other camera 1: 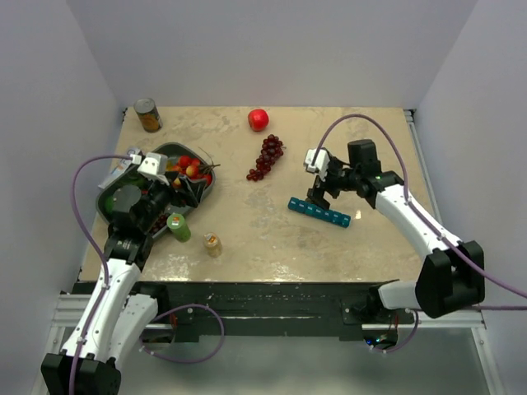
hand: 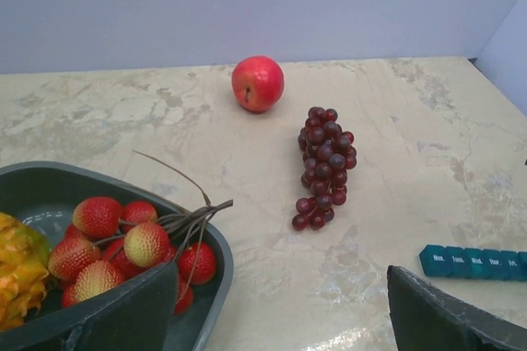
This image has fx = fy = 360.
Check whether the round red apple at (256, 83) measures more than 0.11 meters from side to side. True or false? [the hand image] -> False.
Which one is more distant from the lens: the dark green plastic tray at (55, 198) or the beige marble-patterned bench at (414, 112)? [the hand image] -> The beige marble-patterned bench.
